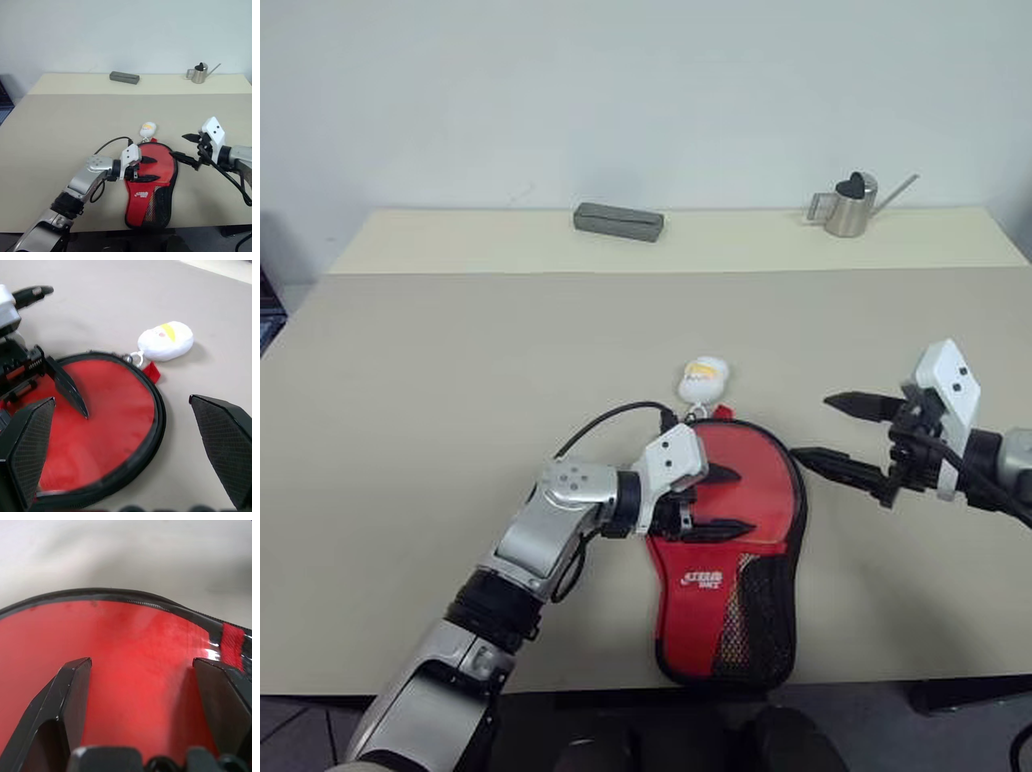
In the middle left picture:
Q: How long do you think the charm at (165, 341) is? Answer in mm. Reply in plain English.
A: The actual length of the charm at (165, 341) is close to 65 millimeters.
Q: The charm at (165, 341) width? Answer in mm. Reply in plain English.
A: The charm at (165, 341) is approximately 45 millimeters in width.
Q: Say the depth of the charm at (165, 341). Answer in mm. Reply in plain English.
A: Judging by eye, the charm at (165, 341) is 257 millimeters from the camera.
